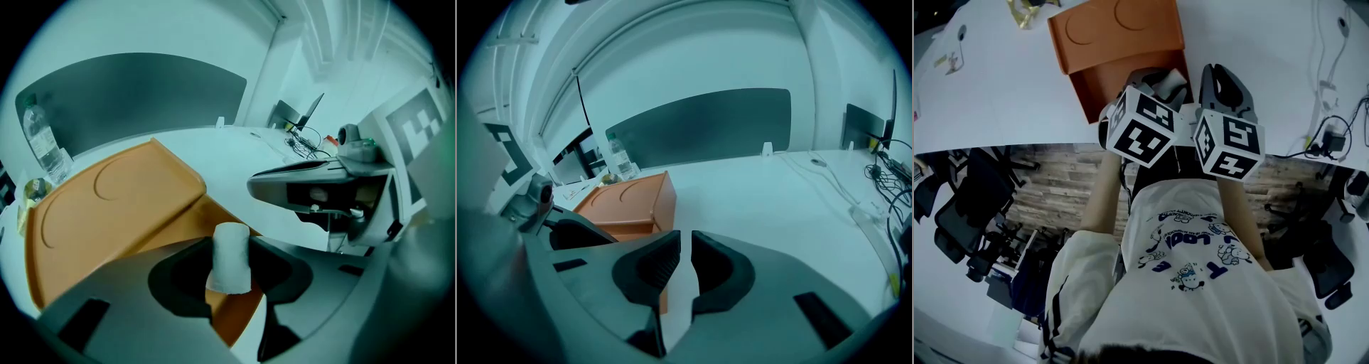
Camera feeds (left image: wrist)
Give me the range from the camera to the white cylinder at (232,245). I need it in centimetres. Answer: 9.1
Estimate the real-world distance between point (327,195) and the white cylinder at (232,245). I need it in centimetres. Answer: 9.1
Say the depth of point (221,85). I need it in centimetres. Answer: 33.3
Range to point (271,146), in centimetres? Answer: 51.3
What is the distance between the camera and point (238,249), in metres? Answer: 0.089
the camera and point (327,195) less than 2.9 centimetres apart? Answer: No.
